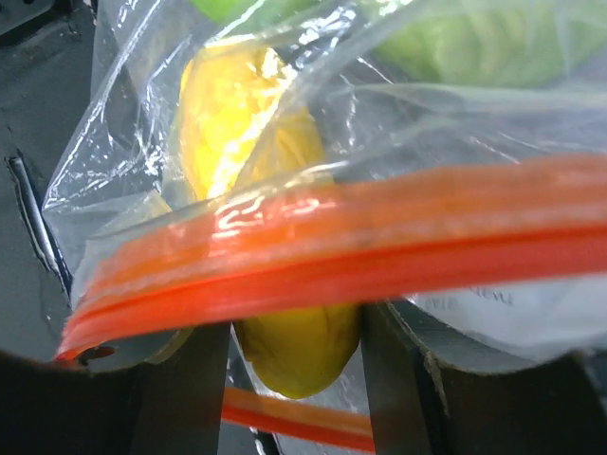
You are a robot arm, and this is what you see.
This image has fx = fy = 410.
Q: How do the surface at (44, 136) and the corn cob at (252, 124) compare, which is closer to the camera?
A: The corn cob at (252, 124).
Q: What is the depth value of the surface at (554, 51) in mm?
A: About 161 mm.
Q: Is the distance from the camera to the surface at (105, 79) greater than the distance to the surface at (132, 335)?
A: Yes.
Q: Ranking the surface at (54, 136) and the surface at (197, 317) by distance from the camera, which comes out farther?
A: The surface at (54, 136).
